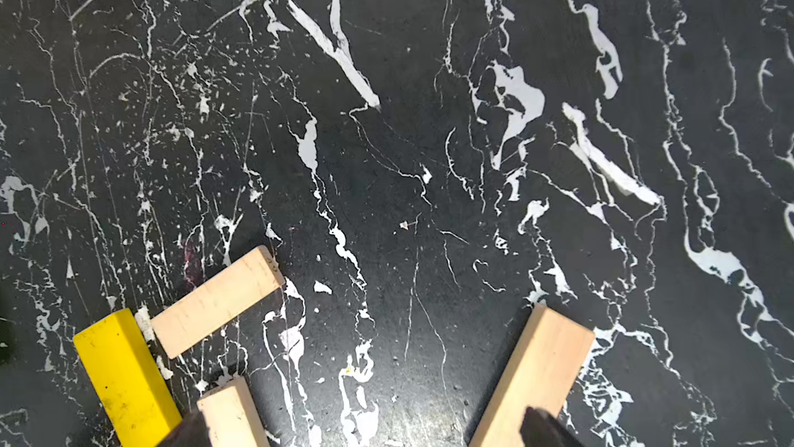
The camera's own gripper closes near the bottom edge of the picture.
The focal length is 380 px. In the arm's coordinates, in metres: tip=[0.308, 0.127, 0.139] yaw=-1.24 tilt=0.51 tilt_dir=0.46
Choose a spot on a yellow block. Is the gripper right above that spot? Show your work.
Yellow block: at (121, 369)
Going straight down, the gripper lands at: (387, 317)
Error right in the picture ≈ -0.153 m
Error up in the picture ≈ -0.028 m
Picture right, in the arm's axes = (cos(yaw), sin(yaw)) = (cos(-1.24), sin(-1.24)) = (0.325, -0.946)
Picture up, in the arm's axes = (-sin(yaw), cos(yaw)) = (0.946, 0.325)
Move = error right × picture right + error up × picture up = -0.153 × (0.325, -0.946) + (-0.028) × (0.946, 0.325) = (-0.076, 0.136) m
New position = tip + move = (0.308, 0.127) + (-0.076, 0.136) = (0.232, 0.263) m
Length of the move = √((-0.076)² + 0.136²) = 0.156 m
Lined up (within 0.02 m)? 0.156 ≥ 0.02, so no
